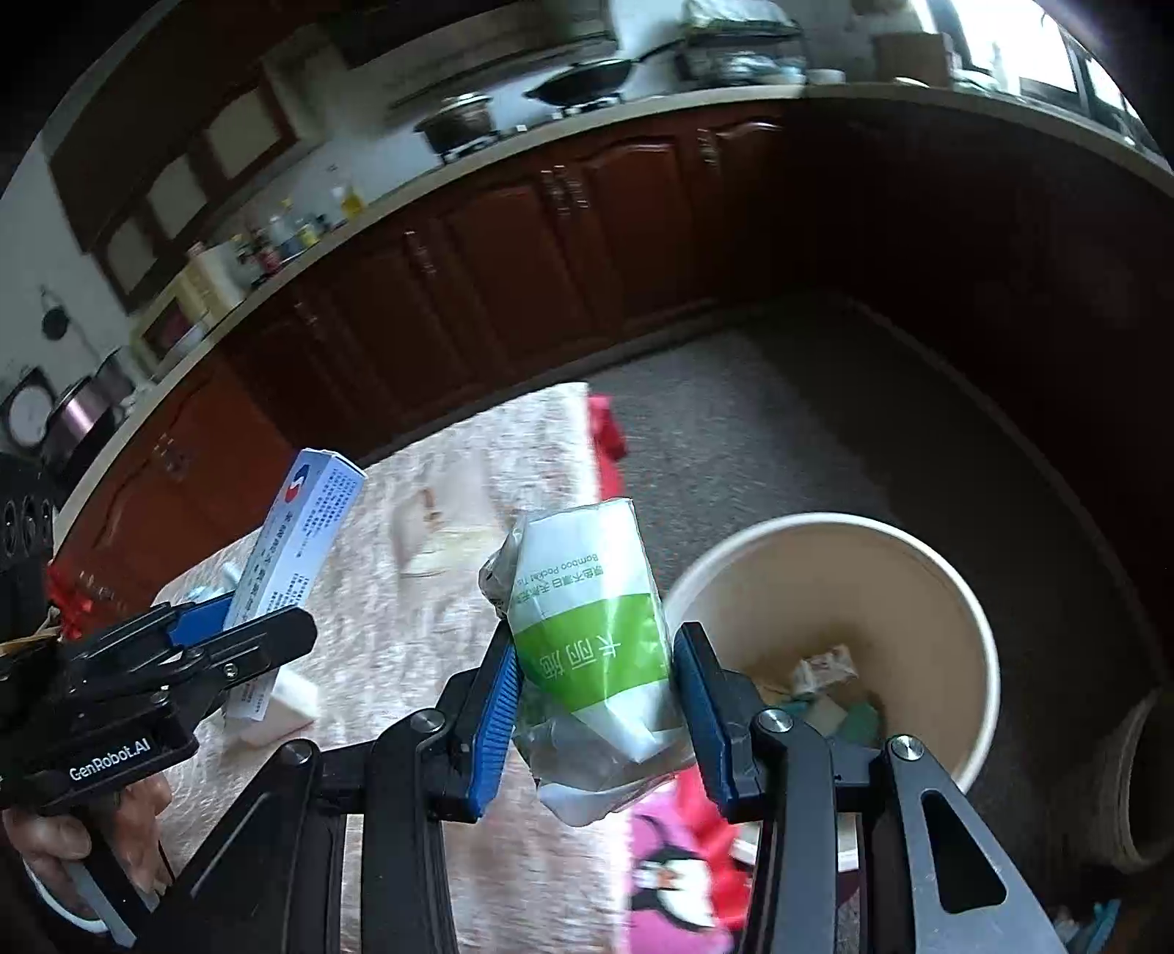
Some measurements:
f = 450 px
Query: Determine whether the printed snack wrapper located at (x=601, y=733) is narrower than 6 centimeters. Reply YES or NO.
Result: YES.
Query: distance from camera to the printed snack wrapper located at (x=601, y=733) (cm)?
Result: 9.1 centimeters.
